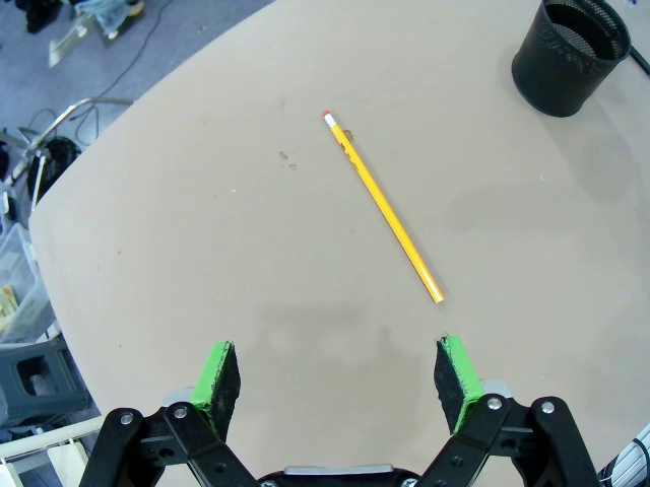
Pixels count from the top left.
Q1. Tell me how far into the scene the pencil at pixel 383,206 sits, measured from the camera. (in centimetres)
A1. 28.8

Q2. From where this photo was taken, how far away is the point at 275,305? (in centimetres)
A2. 29.8

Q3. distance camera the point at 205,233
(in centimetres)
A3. 31.6

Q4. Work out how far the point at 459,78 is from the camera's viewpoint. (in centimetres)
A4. 29.7

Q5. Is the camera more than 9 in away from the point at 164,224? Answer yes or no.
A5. yes

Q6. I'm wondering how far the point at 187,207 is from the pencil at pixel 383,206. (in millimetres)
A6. 176

